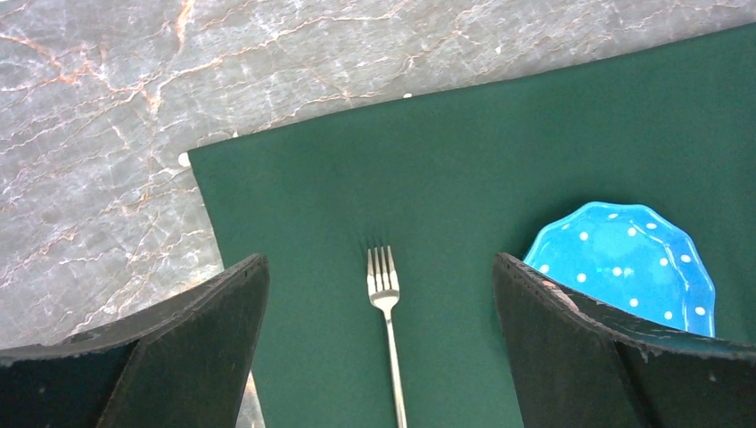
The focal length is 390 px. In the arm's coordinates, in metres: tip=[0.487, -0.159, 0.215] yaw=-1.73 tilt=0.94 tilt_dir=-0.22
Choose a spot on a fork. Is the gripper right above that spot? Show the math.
Fork: pixel (382, 276)
Spot straight below the gripper: (365, 249)
Error right in the picture ≈ 0.015 m
Error up in the picture ≈ -0.024 m
Picture right, in the arm's axes = (cos(yaw), sin(yaw)) = (cos(-1.73), sin(-1.73)) = (-0.159, -0.987)
Picture up, in the arm's axes = (-sin(yaw), cos(yaw)) = (0.987, -0.159)
Move = error right × picture right + error up × picture up = 0.015 × (-0.159, -0.987) + (-0.024) × (0.987, -0.159) = (-0.026, -0.011) m
New position = tip + move = (0.487, -0.159) + (-0.026, -0.011) = (0.461, -0.170) m
Length of the move = √((-0.026)² + (-0.011)²) = 0.028 m
Lined up (within 0.02 m)? 0.028 ≥ 0.02, so no
